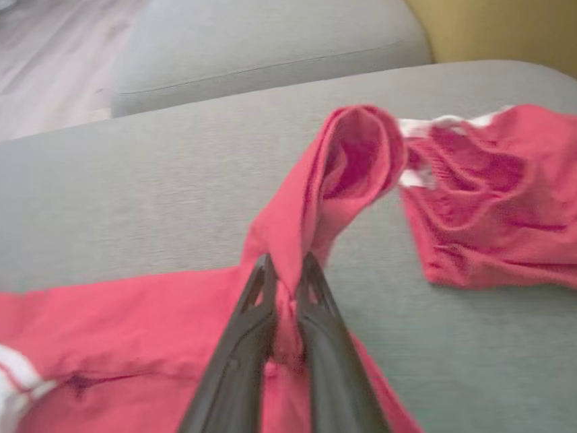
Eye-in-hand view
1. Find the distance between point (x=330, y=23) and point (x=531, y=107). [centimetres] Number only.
38
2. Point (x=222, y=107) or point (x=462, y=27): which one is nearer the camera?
point (x=222, y=107)
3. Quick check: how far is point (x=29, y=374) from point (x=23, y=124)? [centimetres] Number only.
145
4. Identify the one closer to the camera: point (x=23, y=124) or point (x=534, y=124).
point (x=534, y=124)
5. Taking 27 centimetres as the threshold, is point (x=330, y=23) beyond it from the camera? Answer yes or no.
yes
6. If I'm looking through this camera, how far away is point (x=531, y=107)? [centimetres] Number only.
25
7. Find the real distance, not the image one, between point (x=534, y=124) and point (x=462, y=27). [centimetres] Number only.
33
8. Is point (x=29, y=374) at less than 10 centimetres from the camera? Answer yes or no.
no
